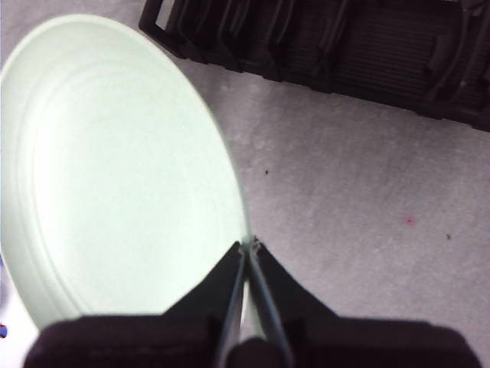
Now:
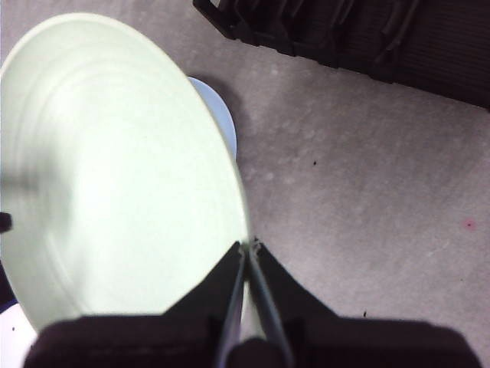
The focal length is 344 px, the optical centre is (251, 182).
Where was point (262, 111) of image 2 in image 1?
hidden
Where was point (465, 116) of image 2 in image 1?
[398, 119]
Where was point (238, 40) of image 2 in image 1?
[188, 59]
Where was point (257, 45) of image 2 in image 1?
[206, 63]
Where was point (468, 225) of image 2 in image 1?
[408, 221]
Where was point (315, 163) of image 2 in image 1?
[266, 172]
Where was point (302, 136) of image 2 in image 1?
[254, 147]
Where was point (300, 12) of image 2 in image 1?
[243, 31]
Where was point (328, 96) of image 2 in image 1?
[275, 108]
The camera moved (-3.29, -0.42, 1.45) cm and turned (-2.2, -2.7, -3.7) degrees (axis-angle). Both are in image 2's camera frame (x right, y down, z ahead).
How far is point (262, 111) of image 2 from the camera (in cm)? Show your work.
Same point in image 1: hidden, so can't triangulate
Estimated depth: about 41.8 cm
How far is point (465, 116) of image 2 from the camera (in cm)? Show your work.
Same point in image 1: (398, 119)
Lens distortion: small
Corrected for the turn = (398, 119) rotated by (2.2, 2.7, 3.7) degrees = (423, 114)
Disparity in x = 423 - 465 = -42 px
Pixels from centre = 423 - 251 = 172 px
Depth = (focal length * move right - pixels from centre * move ahead) / disparity = (344 * (-3.29) - 172 * 1.45) / (-42) = (-1131.76 - 249.4) / (-42) = -1381.16 / (-42) = 32.9 cm
